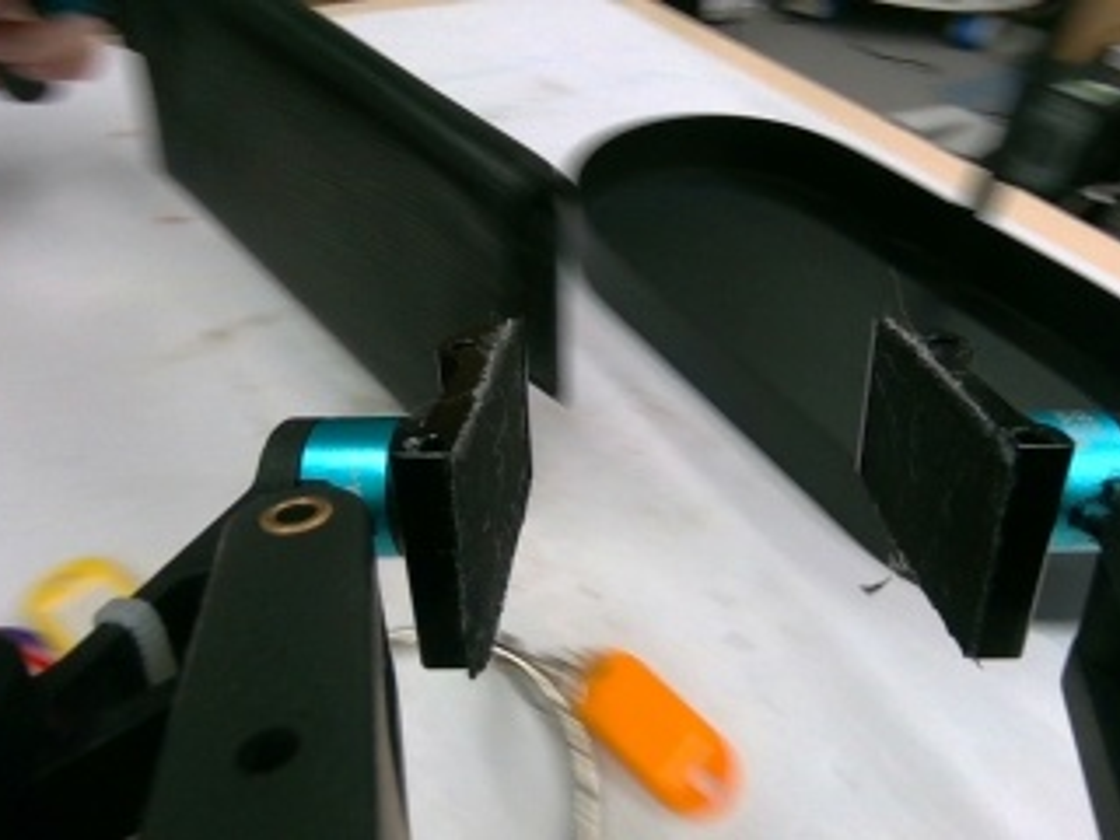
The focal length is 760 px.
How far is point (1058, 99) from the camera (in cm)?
137.0
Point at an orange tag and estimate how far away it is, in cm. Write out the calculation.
Position in the image: (656, 733)
Endpoints: (626, 766), (688, 704)
Apparent size = sqrt((688 - 626)^2 + (766 - 704)^2) = 88 px
True size: about 2.1 cm
Distance from the camera = focal length * true size / apparent size = 760 * 2.1 / 88 = 18.1 cm
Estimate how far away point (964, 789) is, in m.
0.19
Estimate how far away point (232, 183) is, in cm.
25.8
